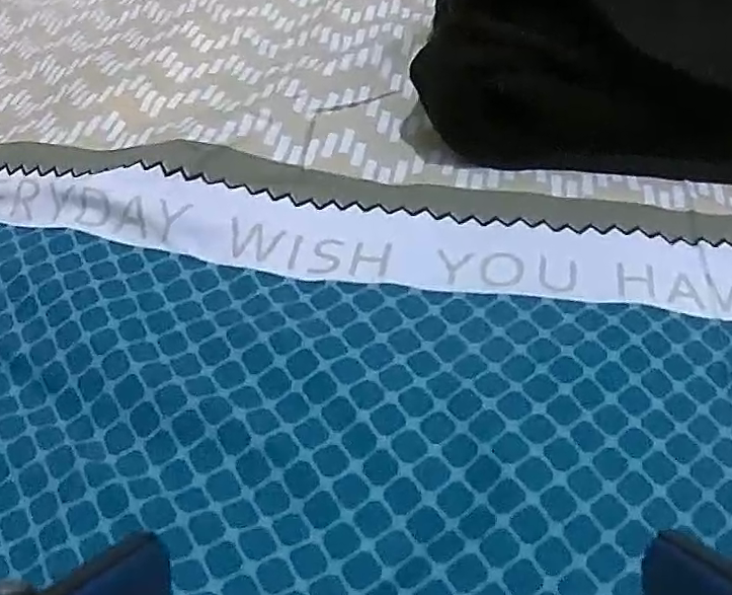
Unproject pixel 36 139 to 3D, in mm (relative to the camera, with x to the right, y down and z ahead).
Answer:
(-163, -80, 342)

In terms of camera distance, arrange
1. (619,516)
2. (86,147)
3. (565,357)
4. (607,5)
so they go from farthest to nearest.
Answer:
(86,147)
(607,5)
(565,357)
(619,516)

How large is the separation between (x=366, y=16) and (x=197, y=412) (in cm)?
26.4

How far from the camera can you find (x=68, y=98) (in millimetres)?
367

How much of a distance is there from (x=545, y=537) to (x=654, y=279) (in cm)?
11.6

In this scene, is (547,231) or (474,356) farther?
(547,231)

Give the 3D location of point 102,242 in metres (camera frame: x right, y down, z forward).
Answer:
(-0.106, -0.023, 0.292)

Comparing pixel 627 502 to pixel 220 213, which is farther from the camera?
pixel 220 213

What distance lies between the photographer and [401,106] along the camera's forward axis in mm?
352

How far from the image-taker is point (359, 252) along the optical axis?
0.290 meters

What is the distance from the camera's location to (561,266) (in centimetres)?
27.8

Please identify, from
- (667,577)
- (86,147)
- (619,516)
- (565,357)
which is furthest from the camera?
(86,147)

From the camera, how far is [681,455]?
0.218 metres

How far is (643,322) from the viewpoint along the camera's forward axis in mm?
254

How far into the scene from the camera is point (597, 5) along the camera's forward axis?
0.910 ft

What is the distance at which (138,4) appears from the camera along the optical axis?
448 mm

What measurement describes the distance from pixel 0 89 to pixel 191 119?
14.5 cm

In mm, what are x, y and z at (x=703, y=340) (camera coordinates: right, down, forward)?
(120, 14, 249)

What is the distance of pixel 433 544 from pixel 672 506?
7.3 cm

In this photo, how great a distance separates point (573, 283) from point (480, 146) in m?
0.078

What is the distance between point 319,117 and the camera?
1.116ft

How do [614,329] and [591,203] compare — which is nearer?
[614,329]

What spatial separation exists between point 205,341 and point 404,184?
0.358ft
